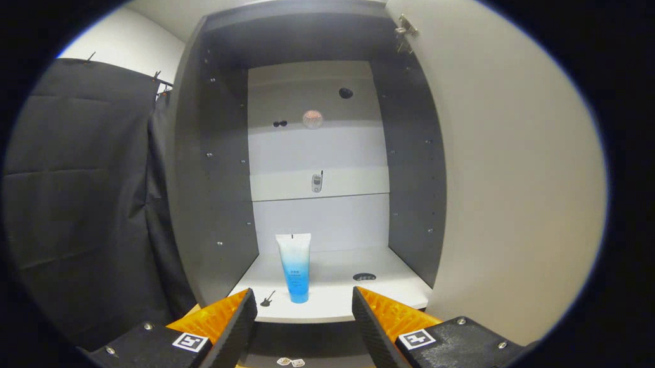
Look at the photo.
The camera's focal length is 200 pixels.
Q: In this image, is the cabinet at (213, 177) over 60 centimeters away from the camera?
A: No.
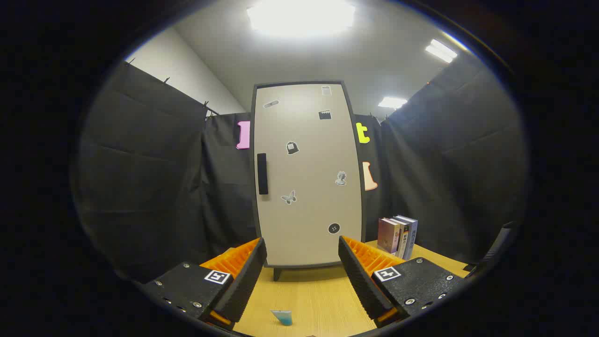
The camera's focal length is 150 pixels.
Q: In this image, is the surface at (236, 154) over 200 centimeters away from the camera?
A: No.
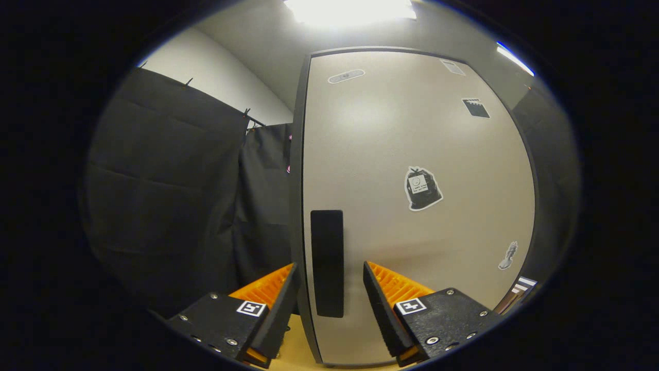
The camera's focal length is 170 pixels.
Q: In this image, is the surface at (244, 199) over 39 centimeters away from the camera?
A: Yes.
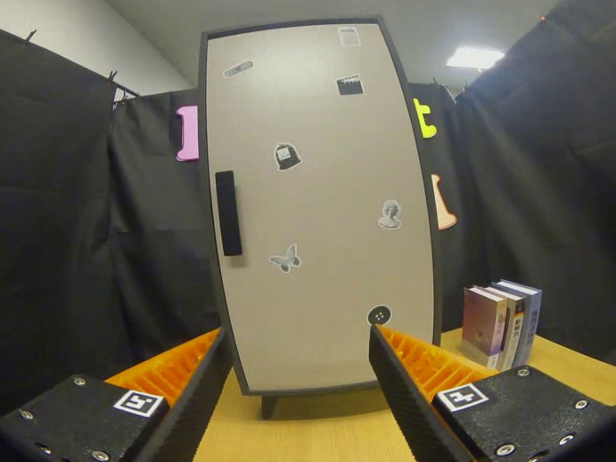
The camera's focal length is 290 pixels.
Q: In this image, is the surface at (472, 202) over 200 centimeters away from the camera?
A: No.
